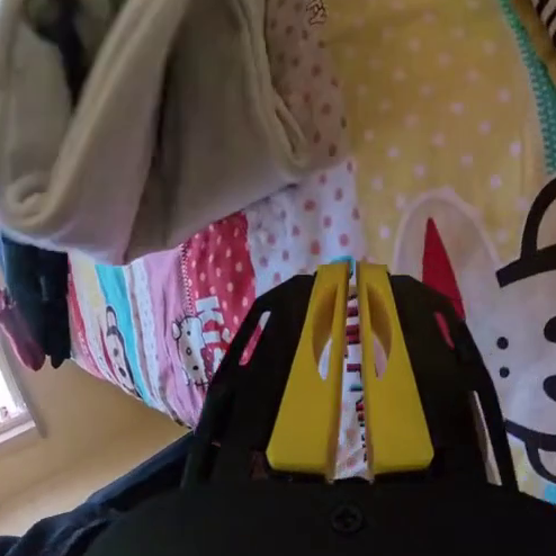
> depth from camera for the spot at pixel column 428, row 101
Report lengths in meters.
Estimated at 0.137 m.
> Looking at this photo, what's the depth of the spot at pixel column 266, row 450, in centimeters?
That's 6.4 cm.
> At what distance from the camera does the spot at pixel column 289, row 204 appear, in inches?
I'd estimate 8.4 in.
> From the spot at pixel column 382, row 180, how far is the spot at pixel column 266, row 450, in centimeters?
About 15.0 cm, straight-line.
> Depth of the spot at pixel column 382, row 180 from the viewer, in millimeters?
The camera is 165 mm from the spot at pixel column 382, row 180.
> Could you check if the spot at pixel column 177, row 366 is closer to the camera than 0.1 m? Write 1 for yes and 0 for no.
0
